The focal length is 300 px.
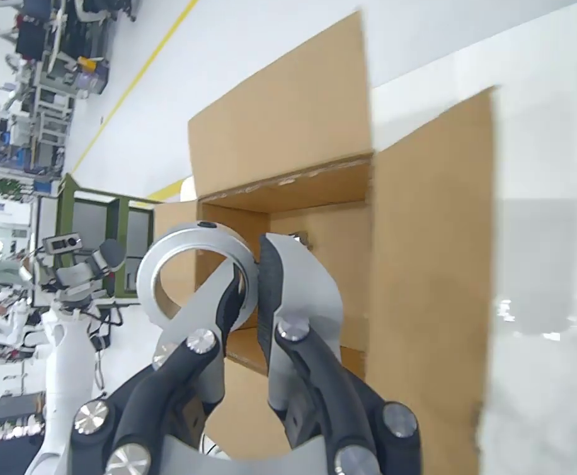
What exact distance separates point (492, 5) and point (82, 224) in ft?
7.123

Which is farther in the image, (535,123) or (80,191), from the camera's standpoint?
(80,191)

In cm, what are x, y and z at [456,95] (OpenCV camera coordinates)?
(20.3, -17.3, 38.7)

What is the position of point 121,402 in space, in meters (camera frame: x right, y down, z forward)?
(-0.043, 0.042, 0.069)

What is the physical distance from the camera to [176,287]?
1.640 ft

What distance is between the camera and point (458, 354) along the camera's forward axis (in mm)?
167

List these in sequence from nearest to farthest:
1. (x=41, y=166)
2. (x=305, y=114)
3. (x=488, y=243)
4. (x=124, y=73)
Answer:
1. (x=488, y=243)
2. (x=305, y=114)
3. (x=124, y=73)
4. (x=41, y=166)

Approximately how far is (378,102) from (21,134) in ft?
22.072

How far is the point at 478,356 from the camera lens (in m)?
0.156

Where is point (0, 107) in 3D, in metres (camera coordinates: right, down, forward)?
(-4.961, -2.304, 4.581)

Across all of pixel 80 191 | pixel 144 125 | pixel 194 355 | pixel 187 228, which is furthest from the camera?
pixel 144 125

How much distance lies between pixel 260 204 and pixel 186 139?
6.516 feet

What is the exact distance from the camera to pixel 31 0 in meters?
3.467

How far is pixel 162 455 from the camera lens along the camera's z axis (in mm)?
55

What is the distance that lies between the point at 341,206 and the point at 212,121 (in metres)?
0.228

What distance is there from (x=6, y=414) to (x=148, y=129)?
4606 millimetres

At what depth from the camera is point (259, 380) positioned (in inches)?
13.90

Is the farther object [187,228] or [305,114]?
[305,114]

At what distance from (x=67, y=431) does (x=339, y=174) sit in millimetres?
645

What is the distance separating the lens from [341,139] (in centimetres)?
28.6

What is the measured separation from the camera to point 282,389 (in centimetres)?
8.4

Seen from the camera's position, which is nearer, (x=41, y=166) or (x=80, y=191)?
(x=80, y=191)

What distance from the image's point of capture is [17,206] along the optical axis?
517.2 centimetres
